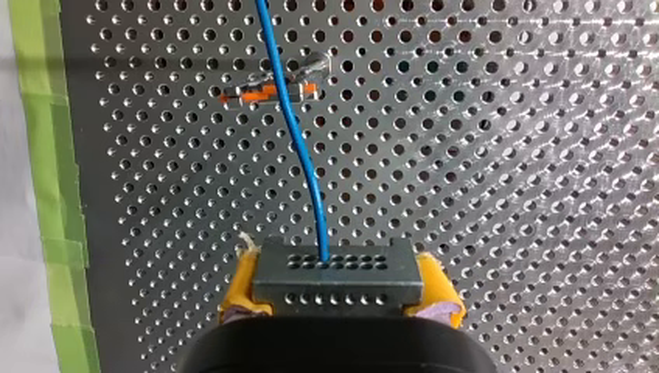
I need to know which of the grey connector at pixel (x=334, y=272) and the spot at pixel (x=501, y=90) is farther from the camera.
My answer is the spot at pixel (x=501, y=90).
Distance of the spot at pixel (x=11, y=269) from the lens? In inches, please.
Depth: 17.1 inches.
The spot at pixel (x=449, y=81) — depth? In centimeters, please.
The depth is 33.3 centimeters.
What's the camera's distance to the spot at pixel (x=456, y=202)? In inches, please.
Close to 14.2 inches.
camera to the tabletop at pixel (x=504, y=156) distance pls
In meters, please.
Roughly 0.346 meters.
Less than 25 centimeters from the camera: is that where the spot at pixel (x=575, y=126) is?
no
